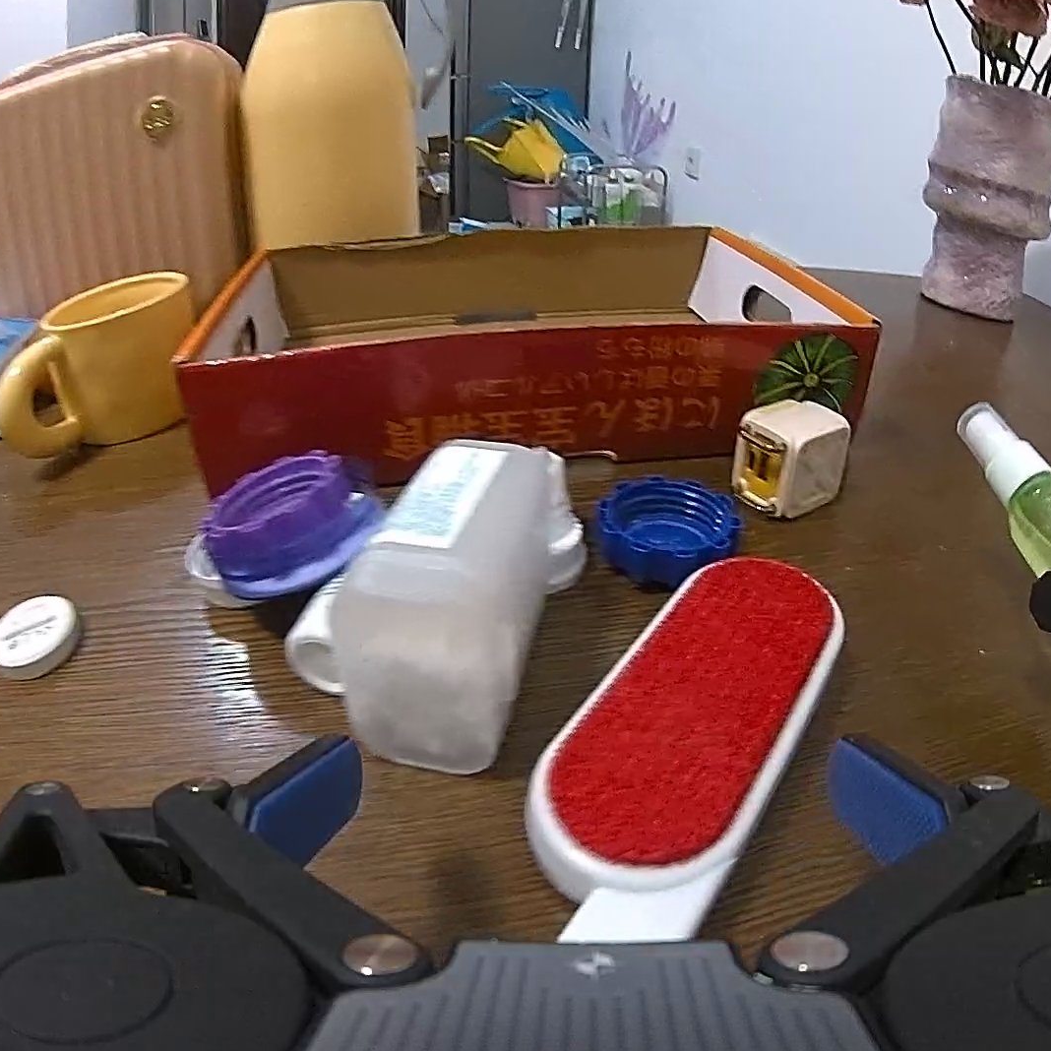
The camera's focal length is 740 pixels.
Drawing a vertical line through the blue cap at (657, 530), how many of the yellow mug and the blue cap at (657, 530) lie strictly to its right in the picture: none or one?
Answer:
None.
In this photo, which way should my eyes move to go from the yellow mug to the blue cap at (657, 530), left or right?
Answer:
Right.
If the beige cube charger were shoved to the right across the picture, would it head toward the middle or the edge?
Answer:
The edge.
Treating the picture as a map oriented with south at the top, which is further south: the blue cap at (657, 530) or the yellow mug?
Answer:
The yellow mug.
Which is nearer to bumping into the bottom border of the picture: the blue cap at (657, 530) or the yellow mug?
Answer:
The blue cap.
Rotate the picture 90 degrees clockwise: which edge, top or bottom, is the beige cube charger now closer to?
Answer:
Bottom.
